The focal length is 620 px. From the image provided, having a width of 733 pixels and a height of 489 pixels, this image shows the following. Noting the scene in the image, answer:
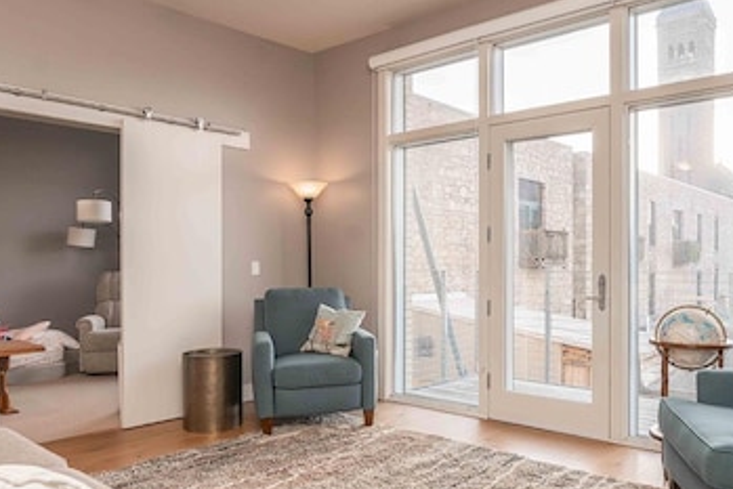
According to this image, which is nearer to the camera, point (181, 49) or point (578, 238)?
point (578, 238)

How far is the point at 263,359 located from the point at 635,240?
245cm

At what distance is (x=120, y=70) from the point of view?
14.6 feet

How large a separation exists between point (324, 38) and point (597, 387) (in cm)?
352

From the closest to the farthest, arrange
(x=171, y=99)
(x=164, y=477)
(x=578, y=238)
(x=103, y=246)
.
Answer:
(x=164, y=477)
(x=578, y=238)
(x=171, y=99)
(x=103, y=246)

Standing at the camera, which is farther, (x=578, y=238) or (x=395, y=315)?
(x=395, y=315)

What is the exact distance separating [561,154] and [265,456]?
8.70 feet

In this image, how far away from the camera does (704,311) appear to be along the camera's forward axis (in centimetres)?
332

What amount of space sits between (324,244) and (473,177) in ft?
5.10

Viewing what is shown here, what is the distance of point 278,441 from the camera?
12.7 ft

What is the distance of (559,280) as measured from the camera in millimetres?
4045

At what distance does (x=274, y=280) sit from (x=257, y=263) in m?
0.22

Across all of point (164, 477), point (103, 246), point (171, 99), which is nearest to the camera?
point (164, 477)

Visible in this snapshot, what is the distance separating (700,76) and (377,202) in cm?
252

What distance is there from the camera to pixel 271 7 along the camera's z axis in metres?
4.67

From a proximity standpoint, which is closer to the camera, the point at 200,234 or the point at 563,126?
the point at 563,126

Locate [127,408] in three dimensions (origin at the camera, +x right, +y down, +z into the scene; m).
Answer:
(-1.58, 1.10, 4.24)

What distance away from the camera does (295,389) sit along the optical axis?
405 cm

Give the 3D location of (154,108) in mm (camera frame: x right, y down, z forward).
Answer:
(-1505, -974, 4616)

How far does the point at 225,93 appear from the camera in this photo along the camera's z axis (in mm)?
5011

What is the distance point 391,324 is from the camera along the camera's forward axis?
5.02 m

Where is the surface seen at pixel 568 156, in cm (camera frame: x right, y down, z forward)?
(134, -58, 402)

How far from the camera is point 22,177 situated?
7.13 meters
